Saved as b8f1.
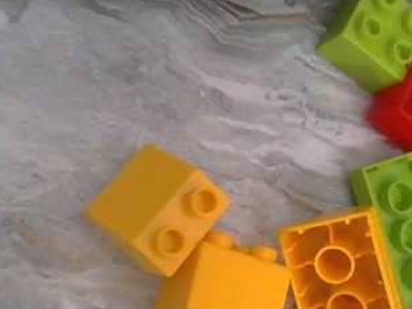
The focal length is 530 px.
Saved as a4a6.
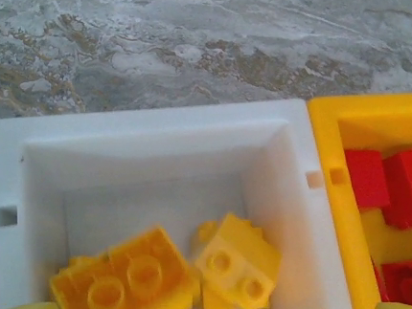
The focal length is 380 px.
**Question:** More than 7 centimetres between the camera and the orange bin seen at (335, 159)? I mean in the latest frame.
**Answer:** yep

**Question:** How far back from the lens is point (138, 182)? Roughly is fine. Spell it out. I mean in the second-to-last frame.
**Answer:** seventeen centimetres

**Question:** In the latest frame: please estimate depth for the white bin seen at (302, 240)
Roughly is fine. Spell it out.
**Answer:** fifteen centimetres

